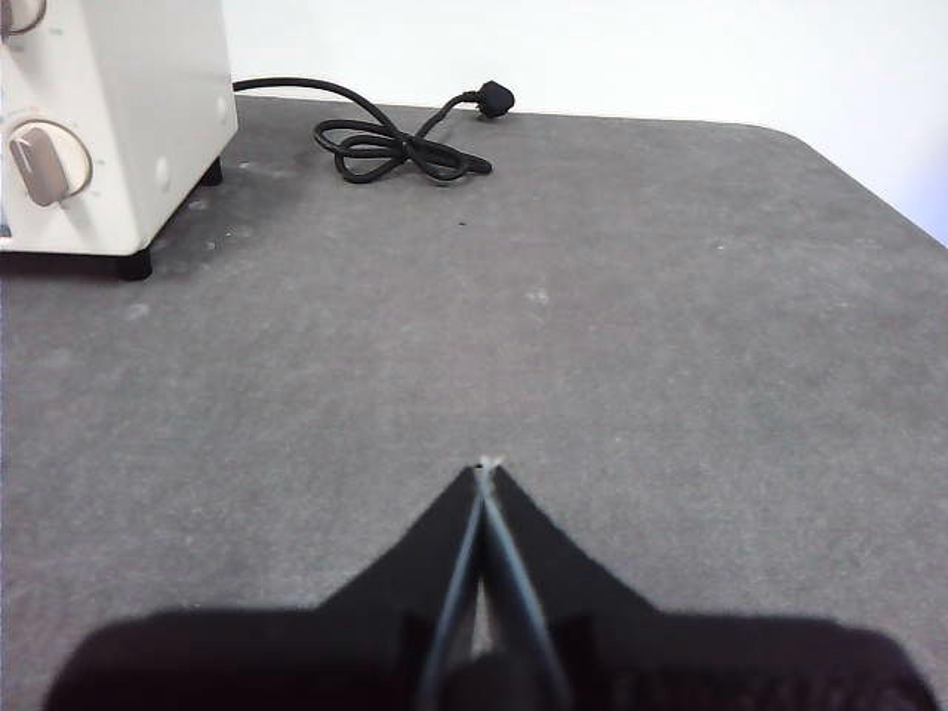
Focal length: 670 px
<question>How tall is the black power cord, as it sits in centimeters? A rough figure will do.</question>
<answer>~3 cm.</answer>
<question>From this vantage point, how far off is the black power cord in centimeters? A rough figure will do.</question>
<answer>~56 cm.</answer>
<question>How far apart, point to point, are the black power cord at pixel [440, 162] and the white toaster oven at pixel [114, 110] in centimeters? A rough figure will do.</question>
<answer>~28 cm.</answer>
